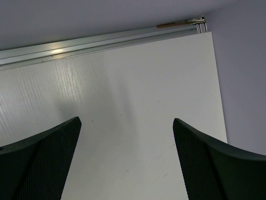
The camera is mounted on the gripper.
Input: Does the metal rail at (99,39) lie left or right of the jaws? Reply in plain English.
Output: Left for the metal rail at (99,39).
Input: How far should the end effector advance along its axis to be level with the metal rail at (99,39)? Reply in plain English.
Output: Still 10.5 inches.
